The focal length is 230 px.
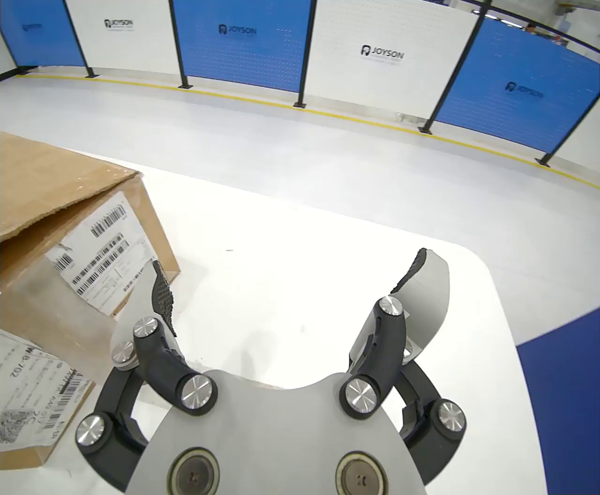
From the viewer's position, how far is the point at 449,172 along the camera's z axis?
2.027 meters

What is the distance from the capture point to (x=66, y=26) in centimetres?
237.0

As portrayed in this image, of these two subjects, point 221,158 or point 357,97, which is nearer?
point 221,158

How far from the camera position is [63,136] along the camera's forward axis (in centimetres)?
175.3

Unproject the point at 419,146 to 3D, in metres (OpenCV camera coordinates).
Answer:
(1.392, -0.997, 2.317)

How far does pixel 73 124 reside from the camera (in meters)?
1.881

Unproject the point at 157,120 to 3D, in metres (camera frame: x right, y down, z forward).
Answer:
(-1.221, -1.114, 2.048)

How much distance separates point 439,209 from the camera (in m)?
1.640

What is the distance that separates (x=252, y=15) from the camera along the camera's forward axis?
2080mm

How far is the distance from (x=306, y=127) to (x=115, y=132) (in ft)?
5.615

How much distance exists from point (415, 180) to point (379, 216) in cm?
69.4

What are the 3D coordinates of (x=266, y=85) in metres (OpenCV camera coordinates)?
(-0.270, -1.800, 2.558)

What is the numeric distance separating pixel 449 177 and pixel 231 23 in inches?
103.60

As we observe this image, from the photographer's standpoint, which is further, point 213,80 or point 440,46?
point 213,80

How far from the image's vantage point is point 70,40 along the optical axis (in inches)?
98.22

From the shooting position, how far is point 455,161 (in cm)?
218.0

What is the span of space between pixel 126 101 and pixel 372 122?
270.6 centimetres

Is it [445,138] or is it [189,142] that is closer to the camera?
[189,142]

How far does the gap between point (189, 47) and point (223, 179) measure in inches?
80.11

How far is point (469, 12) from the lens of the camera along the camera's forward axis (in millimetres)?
1705

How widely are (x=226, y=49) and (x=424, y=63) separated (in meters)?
2.081
